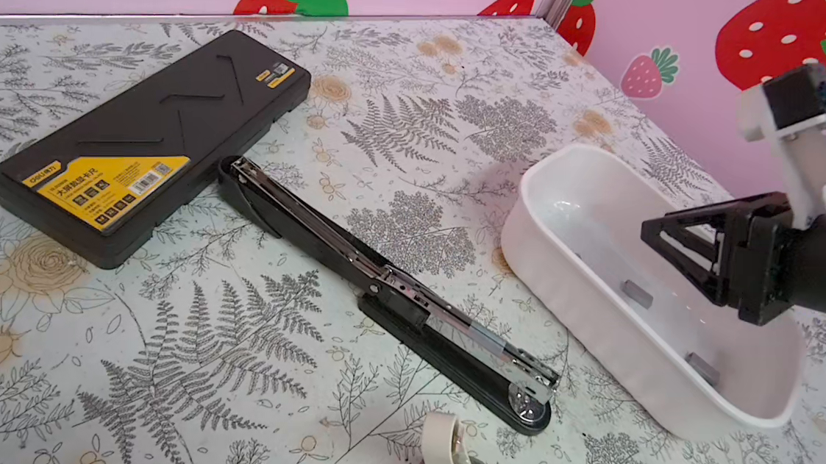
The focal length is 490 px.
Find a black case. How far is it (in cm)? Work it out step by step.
Position in the image: (201, 111)
Edges: (37, 227), (305, 70)
Span in the image = sqrt((305 - 37)^2 + (227 - 70)^2) = 311 px
Real span: about 24.3 cm
Depth = focal length * real span / span in the image = 490 * 24.3 / 311 = 38.3 cm
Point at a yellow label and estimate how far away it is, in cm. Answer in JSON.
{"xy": [108, 184], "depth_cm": 32.0}
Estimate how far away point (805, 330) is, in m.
0.53
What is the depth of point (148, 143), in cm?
35.2
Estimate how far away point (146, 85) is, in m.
0.39
